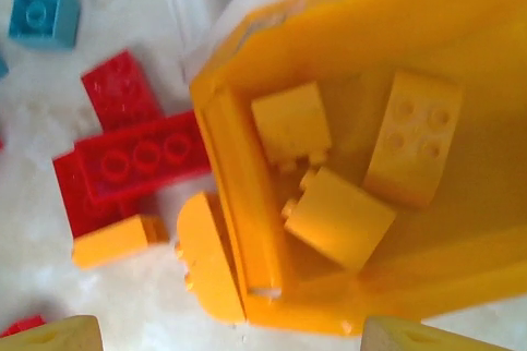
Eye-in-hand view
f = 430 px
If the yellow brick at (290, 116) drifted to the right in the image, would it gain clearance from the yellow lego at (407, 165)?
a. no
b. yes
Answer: a
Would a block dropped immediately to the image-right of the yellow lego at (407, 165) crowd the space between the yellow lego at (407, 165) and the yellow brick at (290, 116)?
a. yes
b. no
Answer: b
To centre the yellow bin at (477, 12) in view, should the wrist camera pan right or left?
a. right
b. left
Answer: a
